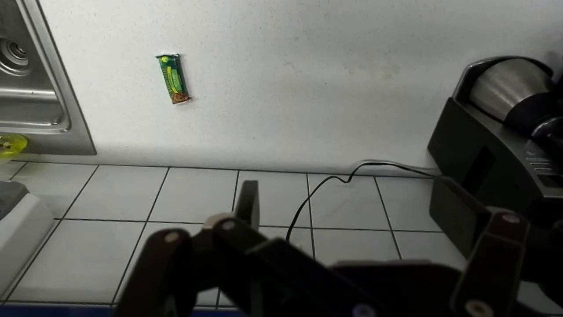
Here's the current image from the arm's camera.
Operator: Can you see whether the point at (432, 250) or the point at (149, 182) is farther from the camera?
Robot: It's the point at (149, 182).
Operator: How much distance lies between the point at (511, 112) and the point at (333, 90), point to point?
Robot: That's roughly 37.8 centimeters.
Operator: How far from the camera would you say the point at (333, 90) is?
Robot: It's about 78.9 centimeters away.
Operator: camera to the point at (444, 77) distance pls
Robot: Depth: 76.8 centimeters.
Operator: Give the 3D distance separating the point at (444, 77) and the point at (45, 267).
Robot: It comes to 98.7 centimeters.
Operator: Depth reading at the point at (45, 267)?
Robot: Close to 67.7 centimeters.
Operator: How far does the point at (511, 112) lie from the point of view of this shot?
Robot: Its depth is about 66.4 centimeters.
